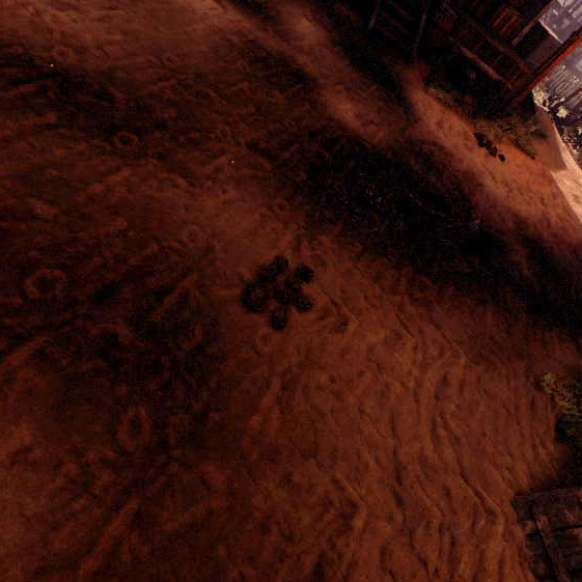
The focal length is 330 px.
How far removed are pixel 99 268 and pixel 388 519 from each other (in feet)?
8.40

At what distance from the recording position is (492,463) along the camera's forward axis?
295 cm

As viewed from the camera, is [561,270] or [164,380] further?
[561,270]

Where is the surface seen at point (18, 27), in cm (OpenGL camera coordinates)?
(-222, 215, -277)

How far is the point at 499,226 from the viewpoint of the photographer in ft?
18.2

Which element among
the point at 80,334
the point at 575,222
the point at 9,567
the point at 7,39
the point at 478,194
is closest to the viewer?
the point at 9,567

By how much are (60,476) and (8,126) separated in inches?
90.4

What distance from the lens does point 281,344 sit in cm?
252

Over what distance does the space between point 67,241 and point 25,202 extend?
350mm

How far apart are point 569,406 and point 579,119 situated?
49.8 ft

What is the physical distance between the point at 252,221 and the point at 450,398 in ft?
8.10

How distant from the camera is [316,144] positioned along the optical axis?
13.4 ft

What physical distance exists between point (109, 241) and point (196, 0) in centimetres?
399

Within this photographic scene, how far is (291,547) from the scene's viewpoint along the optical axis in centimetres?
193

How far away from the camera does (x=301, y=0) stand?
6.13 meters

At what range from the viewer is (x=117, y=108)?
9.42 feet

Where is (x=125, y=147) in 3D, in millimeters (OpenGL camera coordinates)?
(-1325, 1150, -2700)

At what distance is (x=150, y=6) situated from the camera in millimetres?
3774

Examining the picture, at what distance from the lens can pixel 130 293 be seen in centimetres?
219

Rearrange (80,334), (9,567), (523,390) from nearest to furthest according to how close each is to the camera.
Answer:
(9,567) → (80,334) → (523,390)

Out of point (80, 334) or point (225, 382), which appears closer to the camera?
point (80, 334)

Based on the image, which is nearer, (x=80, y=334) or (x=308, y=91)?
(x=80, y=334)

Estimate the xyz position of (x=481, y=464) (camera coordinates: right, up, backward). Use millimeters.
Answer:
(1695, -1533, -2895)
